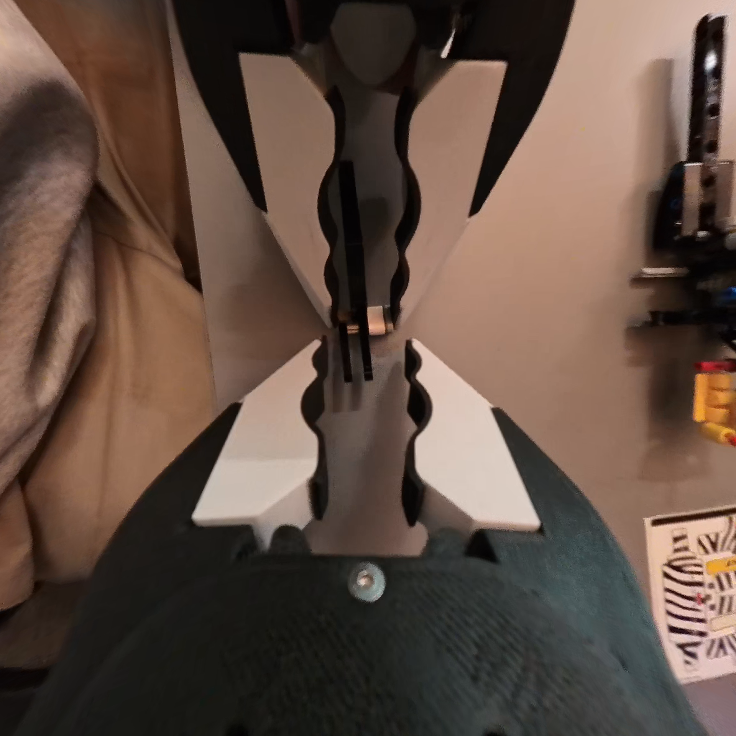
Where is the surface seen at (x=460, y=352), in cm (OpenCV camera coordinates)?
(5.0, -0.9, 16.8)

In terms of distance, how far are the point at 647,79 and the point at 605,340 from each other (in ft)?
0.437

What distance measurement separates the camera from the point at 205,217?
0.158 m

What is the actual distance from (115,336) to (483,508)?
0.235 meters

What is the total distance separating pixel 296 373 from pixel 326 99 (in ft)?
0.264

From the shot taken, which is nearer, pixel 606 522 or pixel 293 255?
pixel 293 255

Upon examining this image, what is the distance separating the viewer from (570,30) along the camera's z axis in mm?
155

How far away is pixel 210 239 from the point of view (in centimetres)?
15.9

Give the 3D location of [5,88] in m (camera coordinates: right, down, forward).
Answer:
(-0.146, -0.113, 0.125)

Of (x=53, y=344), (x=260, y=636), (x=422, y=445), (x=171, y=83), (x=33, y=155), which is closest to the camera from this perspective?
(x=260, y=636)

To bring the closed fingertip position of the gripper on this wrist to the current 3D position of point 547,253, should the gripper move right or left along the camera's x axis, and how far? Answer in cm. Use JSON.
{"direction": "right", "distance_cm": 9.6}

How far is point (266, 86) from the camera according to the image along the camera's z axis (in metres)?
0.084

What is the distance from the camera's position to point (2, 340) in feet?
0.474

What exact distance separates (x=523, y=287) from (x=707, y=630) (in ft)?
0.763

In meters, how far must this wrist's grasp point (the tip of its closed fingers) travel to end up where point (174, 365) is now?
0.145

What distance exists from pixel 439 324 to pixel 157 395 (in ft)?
0.618

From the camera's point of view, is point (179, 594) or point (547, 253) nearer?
point (179, 594)

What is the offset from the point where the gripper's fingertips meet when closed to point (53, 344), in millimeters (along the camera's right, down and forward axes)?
(-169, 2, 13)

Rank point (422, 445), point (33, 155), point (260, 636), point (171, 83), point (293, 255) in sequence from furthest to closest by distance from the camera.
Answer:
point (171, 83)
point (33, 155)
point (293, 255)
point (422, 445)
point (260, 636)

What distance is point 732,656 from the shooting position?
18.6 cm

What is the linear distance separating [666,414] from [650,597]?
4.31 inches

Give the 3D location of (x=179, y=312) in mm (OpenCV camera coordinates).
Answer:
(-132, -39, 216)

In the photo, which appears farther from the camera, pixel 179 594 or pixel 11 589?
pixel 11 589

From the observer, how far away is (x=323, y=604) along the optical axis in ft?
0.155

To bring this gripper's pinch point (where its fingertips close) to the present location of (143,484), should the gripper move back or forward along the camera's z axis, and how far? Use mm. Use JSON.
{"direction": "forward", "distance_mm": 50}

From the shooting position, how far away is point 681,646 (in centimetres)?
18.4

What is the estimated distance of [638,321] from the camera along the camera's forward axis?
0.169m
